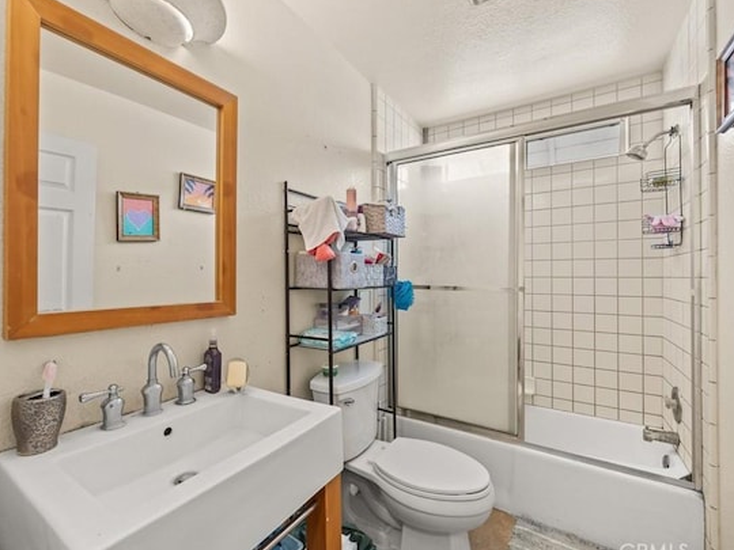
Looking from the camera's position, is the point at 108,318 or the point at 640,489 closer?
the point at 108,318

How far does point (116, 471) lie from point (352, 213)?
1193 mm

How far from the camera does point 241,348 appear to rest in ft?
4.15

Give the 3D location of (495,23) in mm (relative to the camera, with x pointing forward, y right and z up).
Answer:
(1652, 574, 1139)

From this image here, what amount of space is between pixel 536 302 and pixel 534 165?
0.94 m

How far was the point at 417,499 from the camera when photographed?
4.40ft

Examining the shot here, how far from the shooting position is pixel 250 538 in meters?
0.69

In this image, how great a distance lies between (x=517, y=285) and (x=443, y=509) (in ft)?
3.71

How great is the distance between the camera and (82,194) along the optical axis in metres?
0.85

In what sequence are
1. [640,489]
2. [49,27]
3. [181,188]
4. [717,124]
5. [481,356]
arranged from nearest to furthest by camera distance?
[49,27]
[181,188]
[717,124]
[640,489]
[481,356]

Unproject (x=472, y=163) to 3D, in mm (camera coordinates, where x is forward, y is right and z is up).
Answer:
(2055, 586, 630)

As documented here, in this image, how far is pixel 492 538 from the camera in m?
1.66

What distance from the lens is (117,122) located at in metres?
0.93

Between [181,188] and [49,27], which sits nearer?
[49,27]

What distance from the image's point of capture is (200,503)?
1.94ft

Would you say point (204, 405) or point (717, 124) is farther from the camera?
point (717, 124)

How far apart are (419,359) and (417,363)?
0.03m

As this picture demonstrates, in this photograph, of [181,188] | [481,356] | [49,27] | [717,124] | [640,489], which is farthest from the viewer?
[481,356]

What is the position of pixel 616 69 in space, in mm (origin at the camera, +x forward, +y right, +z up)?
(2097, 1394, 1157)

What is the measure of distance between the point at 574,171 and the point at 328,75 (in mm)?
1720

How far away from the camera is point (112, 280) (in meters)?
0.91

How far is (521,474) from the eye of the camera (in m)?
1.83

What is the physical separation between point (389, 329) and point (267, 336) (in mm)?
749
